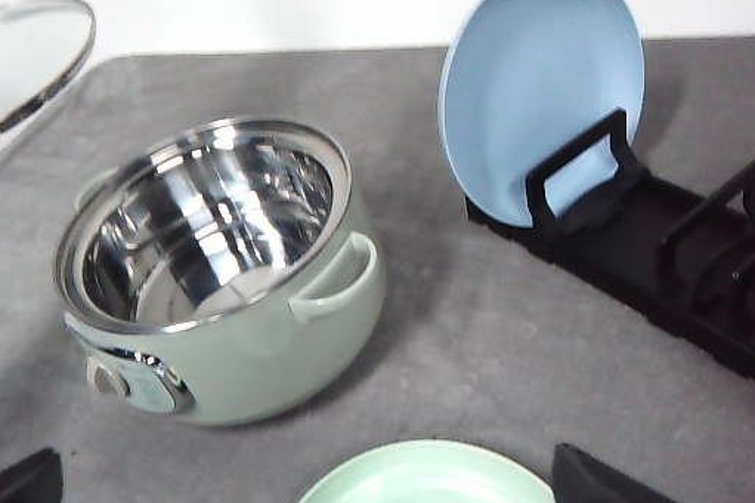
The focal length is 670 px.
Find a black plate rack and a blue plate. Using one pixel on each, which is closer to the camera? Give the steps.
Black plate rack: at (667, 249), depth ≈ 44.7 cm
Blue plate: at (545, 58), depth ≈ 54.1 cm
Depths: 44.7 < 54.1
Closer: black plate rack
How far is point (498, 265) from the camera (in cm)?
56.7
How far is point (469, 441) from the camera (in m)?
0.468
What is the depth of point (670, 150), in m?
0.597
